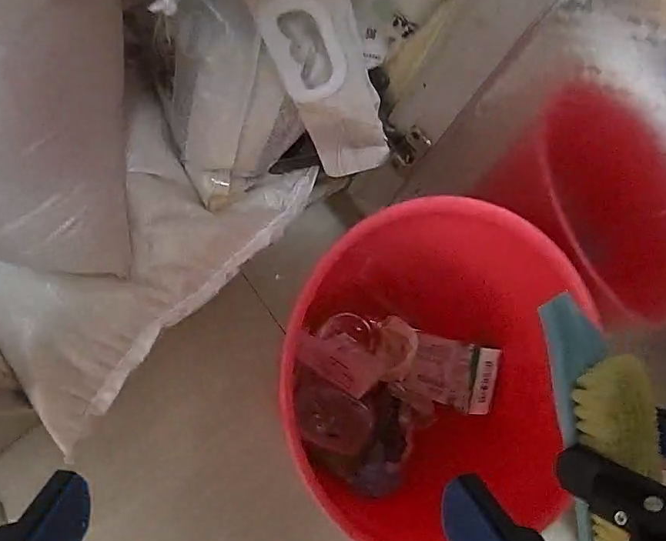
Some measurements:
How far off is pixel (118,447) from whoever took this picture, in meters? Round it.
Pixel (118,447) is at a depth of 0.41 m.
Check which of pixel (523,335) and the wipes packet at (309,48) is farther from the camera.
Ranking pixel (523,335) and the wipes packet at (309,48) by depth, the farther comes out as pixel (523,335).
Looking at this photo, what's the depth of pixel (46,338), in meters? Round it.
Seen from the camera, pixel (46,338) lies at a depth of 0.28 m.
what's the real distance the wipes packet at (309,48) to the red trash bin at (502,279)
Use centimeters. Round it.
In the real scene, the wipes packet at (309,48) and the red trash bin at (502,279) are separated by 21 cm, point to point.
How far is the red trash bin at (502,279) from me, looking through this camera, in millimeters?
The red trash bin at (502,279) lies at roughly 332 mm from the camera.
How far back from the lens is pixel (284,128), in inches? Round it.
Pixel (284,128) is at a depth of 13 in.
